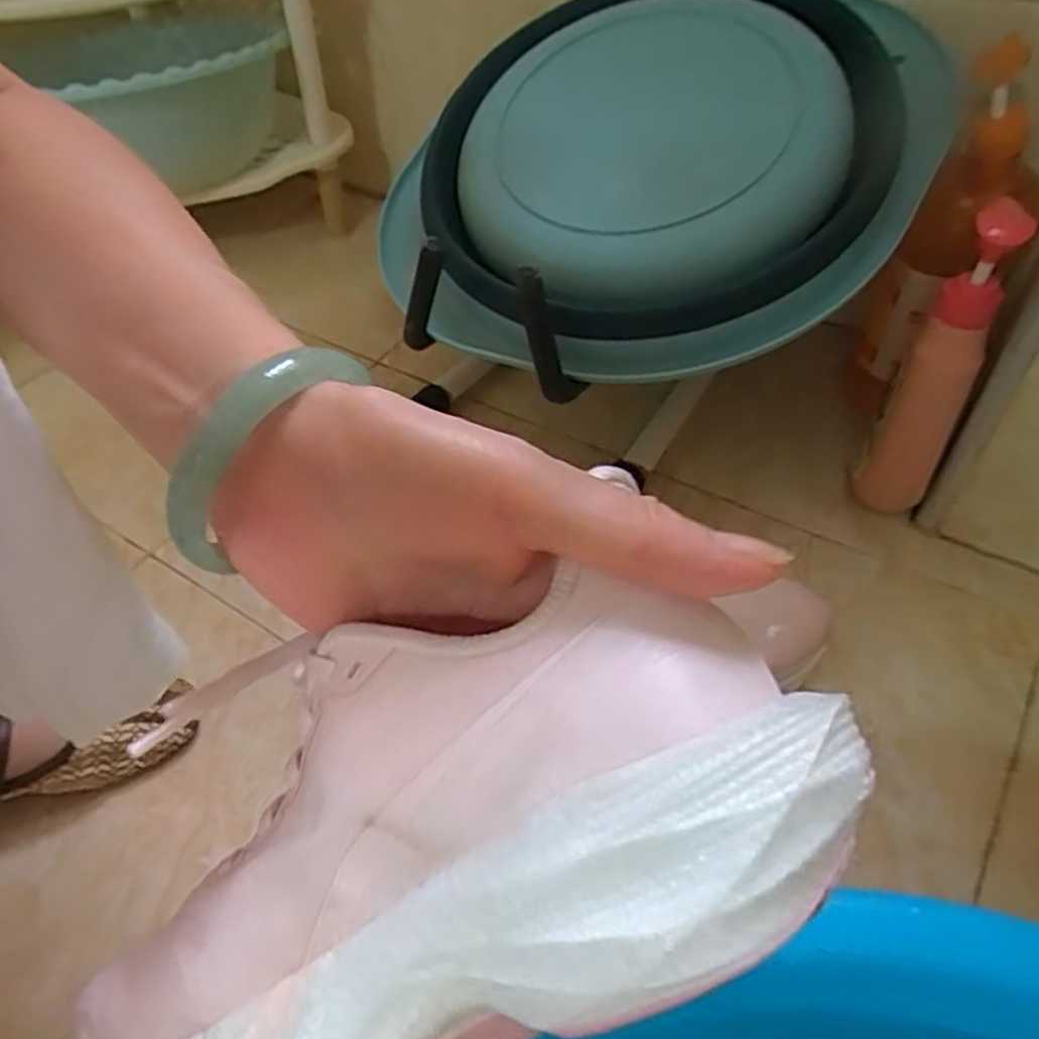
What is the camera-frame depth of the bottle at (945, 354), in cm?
55.3
